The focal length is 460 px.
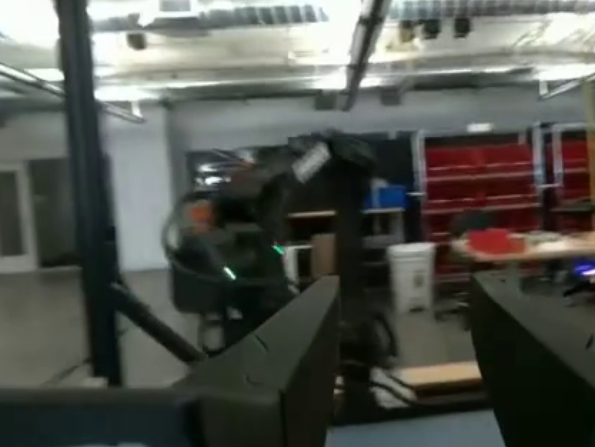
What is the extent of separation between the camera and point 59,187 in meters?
4.783

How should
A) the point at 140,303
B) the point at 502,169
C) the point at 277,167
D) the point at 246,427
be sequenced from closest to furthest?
the point at 246,427 → the point at 277,167 → the point at 140,303 → the point at 502,169

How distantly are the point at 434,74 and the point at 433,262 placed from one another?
193.9 cm

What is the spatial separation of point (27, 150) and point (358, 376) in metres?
4.947

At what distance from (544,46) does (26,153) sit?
17.304 ft

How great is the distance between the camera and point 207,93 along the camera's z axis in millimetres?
4998

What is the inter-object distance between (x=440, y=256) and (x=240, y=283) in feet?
13.345

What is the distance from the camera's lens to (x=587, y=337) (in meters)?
0.067

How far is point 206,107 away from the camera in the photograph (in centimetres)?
499.8

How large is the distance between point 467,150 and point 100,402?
185.08 inches

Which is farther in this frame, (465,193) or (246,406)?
(465,193)

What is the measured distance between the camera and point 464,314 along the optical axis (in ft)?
12.166

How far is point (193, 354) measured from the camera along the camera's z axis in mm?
679

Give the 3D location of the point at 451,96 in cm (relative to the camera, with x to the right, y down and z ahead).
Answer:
(161.0, -132.9, 462.1)

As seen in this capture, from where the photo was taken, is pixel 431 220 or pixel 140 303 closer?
pixel 140 303

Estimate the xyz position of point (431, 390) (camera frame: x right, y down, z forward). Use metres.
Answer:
(0.215, 0.267, 0.719)

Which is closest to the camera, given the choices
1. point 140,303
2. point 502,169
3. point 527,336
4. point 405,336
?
point 527,336

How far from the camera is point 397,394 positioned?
2.297 ft

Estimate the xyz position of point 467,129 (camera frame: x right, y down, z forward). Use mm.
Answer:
(1754, -974, 4557)

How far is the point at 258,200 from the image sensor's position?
48.9 centimetres

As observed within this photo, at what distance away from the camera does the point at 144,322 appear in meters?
0.678

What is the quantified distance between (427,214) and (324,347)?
4.414 metres

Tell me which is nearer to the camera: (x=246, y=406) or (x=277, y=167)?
(x=246, y=406)
